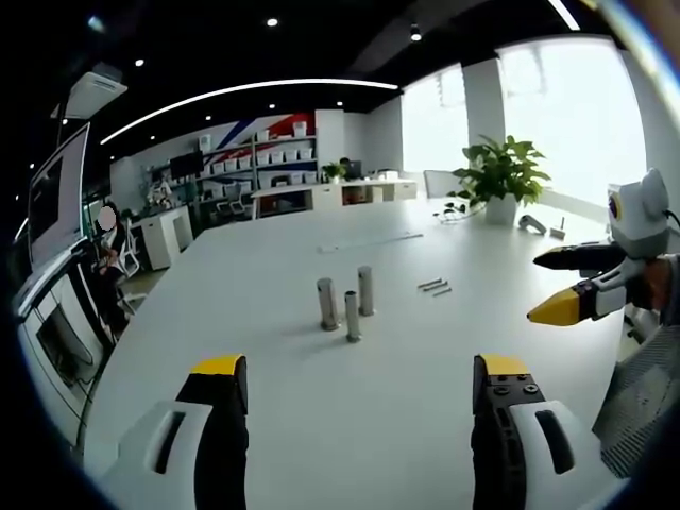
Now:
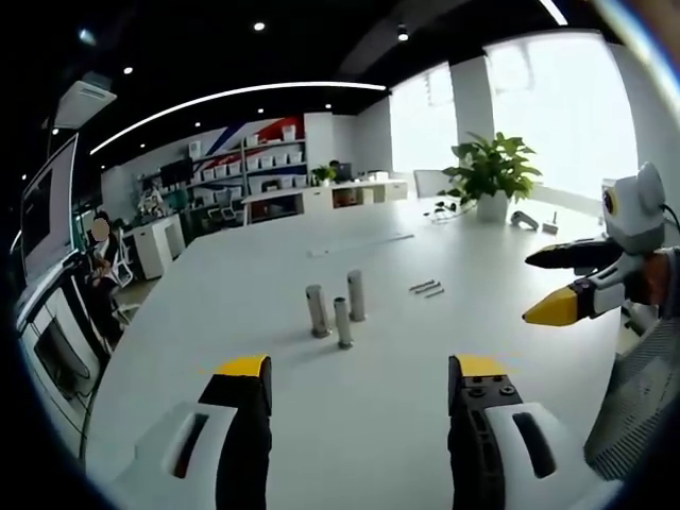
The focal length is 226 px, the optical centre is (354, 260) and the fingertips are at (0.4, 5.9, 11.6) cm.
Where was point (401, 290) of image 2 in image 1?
[409, 287]
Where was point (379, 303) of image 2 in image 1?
[387, 299]
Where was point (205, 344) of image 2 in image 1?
[211, 336]
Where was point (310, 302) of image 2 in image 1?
[321, 294]
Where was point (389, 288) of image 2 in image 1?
[397, 285]
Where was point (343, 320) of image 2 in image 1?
[353, 314]
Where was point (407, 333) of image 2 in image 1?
[415, 329]
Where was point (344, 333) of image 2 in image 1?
[353, 326]
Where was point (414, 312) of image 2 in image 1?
[422, 309]
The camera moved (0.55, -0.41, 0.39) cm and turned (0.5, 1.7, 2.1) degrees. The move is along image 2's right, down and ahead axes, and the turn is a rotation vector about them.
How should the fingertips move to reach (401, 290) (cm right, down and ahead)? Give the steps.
Match in image 1: (409, 287)
Lens distortion: small
With the camera's turn undone = (409, 287) rotated by (-0.5, -1.7, -2.1) degrees = (403, 287)
Disparity in y = 287 - 290 = -3 px, too small to triangulate
Depth ≈ 36.0 cm
Right of the camera = (x - centre x) * depth / focal length = (401 - 354) * 36.0 / 226 = 7.5 cm
Down from the camera = (y - centre y) * depth / focal length = (290 - 260) * 36.0 / 226 = 4.8 cm
From the fingertips = (right, down, depth) - fingertips = (7.5, 4.8, 36.0) - (0.4, 5.9, 11.6) = (7.1, -1.1, 24.4) cm
Between the fingers? no
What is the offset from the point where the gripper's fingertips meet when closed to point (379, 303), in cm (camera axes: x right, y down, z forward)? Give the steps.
Match in image 1: (387, 299)
Lens distortion: small
With the camera's turn undone = (387, 299) rotated by (-0.5, -1.7, -2.1) degrees = (382, 300)
Disparity in x = 382 - 379 = 3 px, too small to triangulate
Depth ≈ 32.9 cm
Right of the camera = (x - centre x) * depth / focal length = (379 - 354) * 32.9 / 226 = 3.6 cm
Down from the camera = (y - centre y) * depth / focal length = (303 - 260) * 32.9 / 226 = 6.3 cm
From the fingertips = (right, down, depth) - fingertips = (3.6, 6.3, 32.9) - (0.4, 5.9, 11.6) = (3.2, 0.4, 21.3) cm
Between the fingers? no
